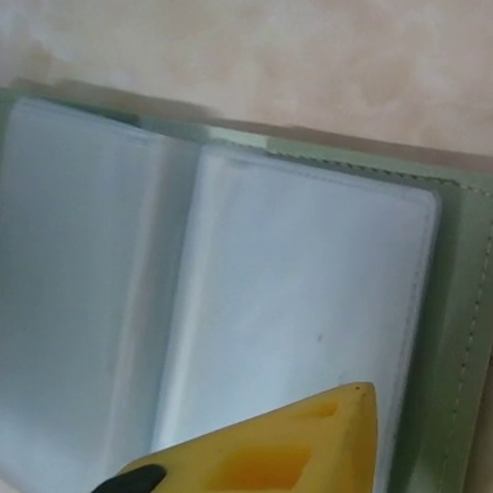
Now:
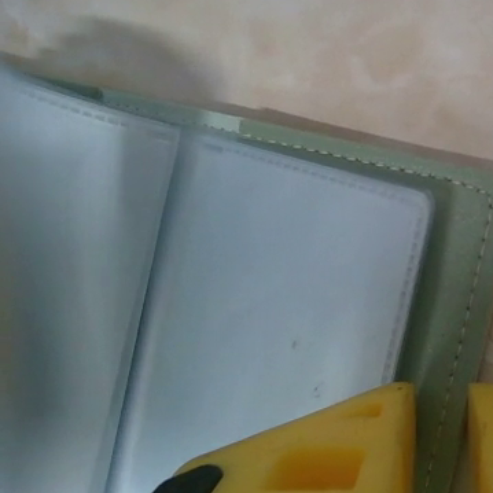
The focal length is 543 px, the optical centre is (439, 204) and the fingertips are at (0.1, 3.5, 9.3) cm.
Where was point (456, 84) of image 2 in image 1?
[440, 109]
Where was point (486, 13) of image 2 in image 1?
[466, 48]
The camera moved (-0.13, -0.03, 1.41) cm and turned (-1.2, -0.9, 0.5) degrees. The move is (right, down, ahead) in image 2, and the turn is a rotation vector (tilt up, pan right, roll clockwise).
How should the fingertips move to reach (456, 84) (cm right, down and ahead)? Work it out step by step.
Same point in image 1: (440, 109)
Lens distortion: small
Without the rotation = (440, 109) rotated by (1.2, 0.9, -0.5) degrees = (448, 97)
Disparity in y = 97 - 84 = 13 px
Pixels from centre = 97 - 204 = -107 px
Depth = (focal length * move down - pixels from centre * move ahead) / disparity = (543 * (-0.03) - (-107) * 1.41) / 13 = (-16.29 - (-150.87)) / 13 = 134.58 / 13 = 10.4 cm
Right of the camera = (x - centre x) * depth / focal length = (456 - 439) * 10.4 / 543 = 0.3 cm
Down from the camera = (y - centre y) * depth / focal length = (84 - 204) * 10.4 / 543 = -2.3 cm
From the fingertips = (right, down, depth) - fingertips = (0.3, -2.3, 10.4) - (0.1, 3.5, 9.3) = (0.2, -5.8, 1.1) cm
Between the fingers? no
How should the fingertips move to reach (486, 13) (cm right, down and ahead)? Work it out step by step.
Same point in image 1: (466, 48)
Lens distortion: small
Without the rotation = (466, 48) rotated by (1.2, 0.9, -0.5) degrees = (473, 35)
Disparity in y = 35 - 13 = 22 px
Pixels from centre = 35 - 204 = -169 px
Depth = (focal length * move down - pixels from centre * move ahead) / disparity = (543 * (-0.03) - (-169) * 1.41) / 22 = (-16.29 - (-238.29)) / 22 = 222 / 22 = 10.1 cm
Right of the camera = (x - centre x) * depth / focal length = (486 - 439) * 10.1 / 543 = 0.9 cm
Down from the camera = (y - centre y) * depth / focal length = (13 - 204) * 10.1 / 543 = -3.6 cm
From the fingertips = (right, down, depth) - fingertips = (0.9, -3.6, 10.1) - (0.1, 3.5, 9.3) = (0.8, -7.1, 0.8) cm
Between the fingers? no
